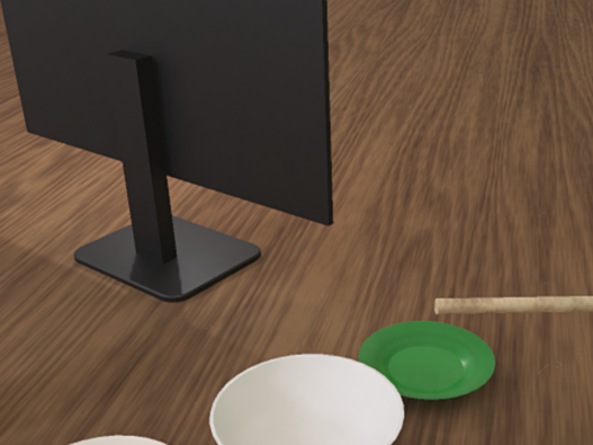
What's the straight distance from the monitor seen at (179, 100) over to pixel (125, 438)? Reply in plain English.
Answer:
It's about 41.1 cm.
the camera and the plate seen at (429, 358) less than 50 cm apart?
Answer:
No
Which is nearest the camera out of the monitor seen at (179, 100) and pixel (191, 236)? Reply in plain English.
Answer:
The monitor seen at (179, 100), by the look of it.
In terms of depth, which comes first from the camera: the bowl seen at (306, 418) or pixel (419, 55)? Reply in plain English.
Answer:
The bowl seen at (306, 418) is closer to the camera.
